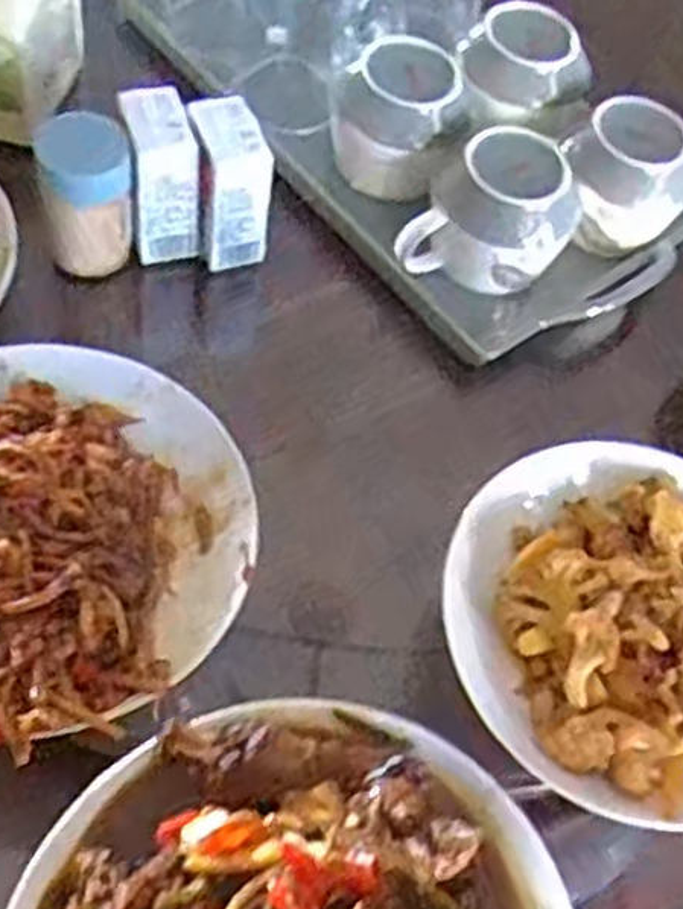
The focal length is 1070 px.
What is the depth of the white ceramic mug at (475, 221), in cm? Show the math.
Opposite edges: (550, 138), (454, 283)
True size: about 10.4 cm
Apparent size = sqrt((550 - 454)^2 + (283 - 138)^2) = 174 px
Depth = focal length * true size / apparent size = 1070 * 10.4 / 174 = 64.0 cm
